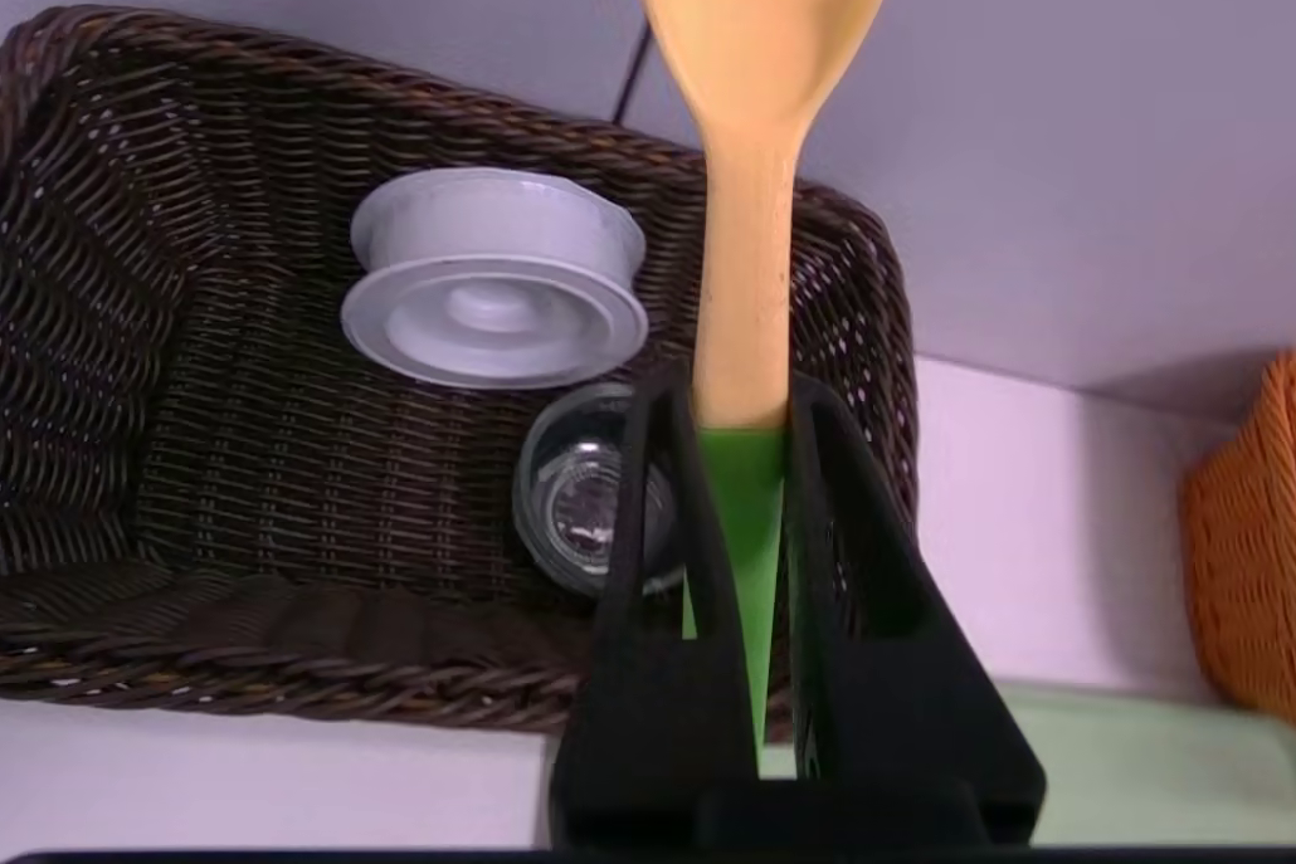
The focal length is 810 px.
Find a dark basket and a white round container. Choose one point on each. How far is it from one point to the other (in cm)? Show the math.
Dark basket: at (29, 336), depth ≈ 24.3 cm
White round container: at (493, 298), depth ≈ 29.2 cm
Difference across the image ≈ 13.2 cm
Depth difference = 29.2 - 24.3 = 4.9 cm
Distance = sqrt(difference across the image^2 + depth difference^2) = sqrt(13.2^2 + 4.9^2) = 14.1 cm
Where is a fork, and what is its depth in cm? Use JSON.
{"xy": [748, 209], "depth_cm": 11.7}
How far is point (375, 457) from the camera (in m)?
0.323
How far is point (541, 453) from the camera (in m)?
0.314
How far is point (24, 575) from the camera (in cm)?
22.7
